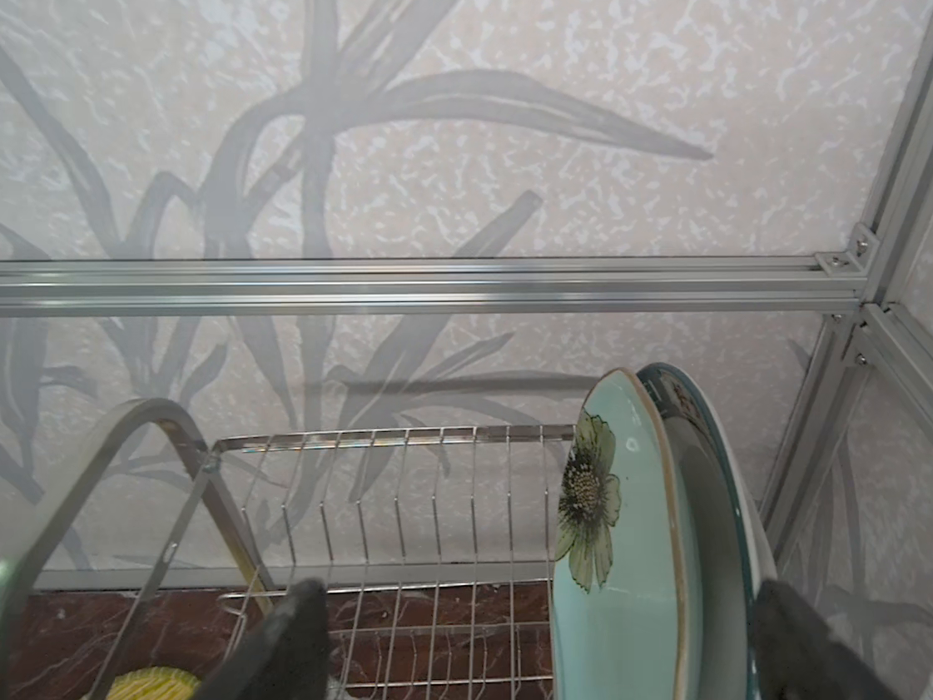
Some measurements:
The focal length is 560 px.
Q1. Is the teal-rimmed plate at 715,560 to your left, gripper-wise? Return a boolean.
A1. false

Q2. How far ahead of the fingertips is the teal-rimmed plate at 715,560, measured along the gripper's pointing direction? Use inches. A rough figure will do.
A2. 3 in or so.

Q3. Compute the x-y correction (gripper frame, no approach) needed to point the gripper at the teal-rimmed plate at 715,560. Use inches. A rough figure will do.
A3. Move 3 in right and 4 in down.

